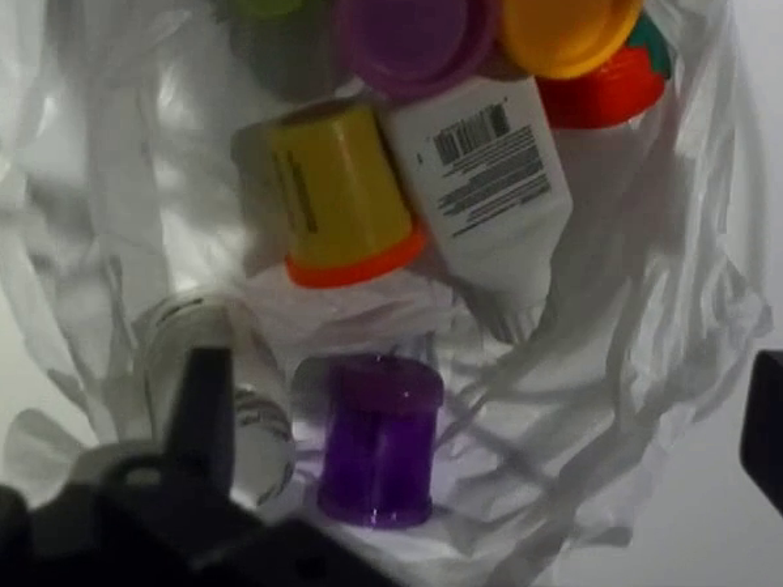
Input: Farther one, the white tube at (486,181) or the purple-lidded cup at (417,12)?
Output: the white tube
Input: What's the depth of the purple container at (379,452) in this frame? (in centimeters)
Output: 36.3 cm
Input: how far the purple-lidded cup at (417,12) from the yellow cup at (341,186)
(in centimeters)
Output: 6.3 cm
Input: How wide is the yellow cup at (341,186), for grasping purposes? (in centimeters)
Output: 4.1 cm
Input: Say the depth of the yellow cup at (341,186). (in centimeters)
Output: 32.2 cm
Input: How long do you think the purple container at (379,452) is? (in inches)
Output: 2.6 in
